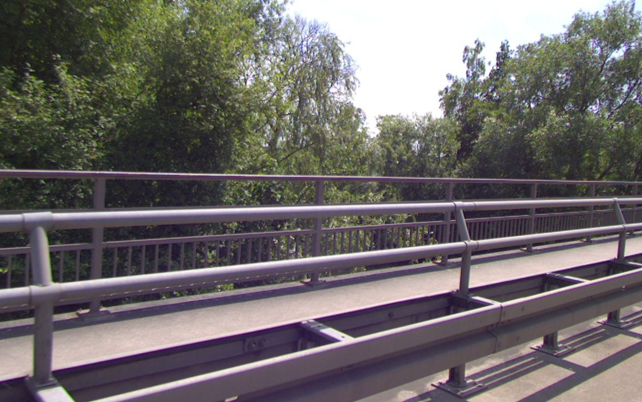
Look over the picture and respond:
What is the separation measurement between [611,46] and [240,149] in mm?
33883

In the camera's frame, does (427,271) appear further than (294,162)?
Yes

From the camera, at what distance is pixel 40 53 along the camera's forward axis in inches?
390

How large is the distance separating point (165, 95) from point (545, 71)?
31973 millimetres

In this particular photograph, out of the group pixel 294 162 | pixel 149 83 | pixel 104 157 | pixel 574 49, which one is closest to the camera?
pixel 104 157

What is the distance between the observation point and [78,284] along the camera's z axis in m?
9.23

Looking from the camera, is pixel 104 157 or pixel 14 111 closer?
pixel 14 111

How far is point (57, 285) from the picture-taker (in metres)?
8.83

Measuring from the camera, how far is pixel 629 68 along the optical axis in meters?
36.2

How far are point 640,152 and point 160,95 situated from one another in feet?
113

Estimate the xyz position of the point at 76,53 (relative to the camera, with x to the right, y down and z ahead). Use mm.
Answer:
(-4535, -2627, 10235)

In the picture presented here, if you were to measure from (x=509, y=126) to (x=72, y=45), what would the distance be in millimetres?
34299

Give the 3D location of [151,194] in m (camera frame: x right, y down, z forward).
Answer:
(-3.28, -0.12, 10.77)

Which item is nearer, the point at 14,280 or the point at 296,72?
the point at 14,280

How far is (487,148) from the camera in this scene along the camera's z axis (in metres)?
38.6

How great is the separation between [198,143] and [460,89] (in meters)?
40.2

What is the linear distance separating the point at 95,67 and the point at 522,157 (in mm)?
32378

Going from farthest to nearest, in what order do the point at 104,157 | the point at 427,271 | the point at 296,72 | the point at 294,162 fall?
the point at 427,271 → the point at 294,162 → the point at 296,72 → the point at 104,157

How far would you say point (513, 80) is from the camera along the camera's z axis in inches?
1521

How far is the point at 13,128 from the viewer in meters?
7.82

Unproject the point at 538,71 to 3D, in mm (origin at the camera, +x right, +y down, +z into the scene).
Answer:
(14458, -8283, 36772)

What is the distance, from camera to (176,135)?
10.4m

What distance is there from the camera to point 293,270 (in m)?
12.0
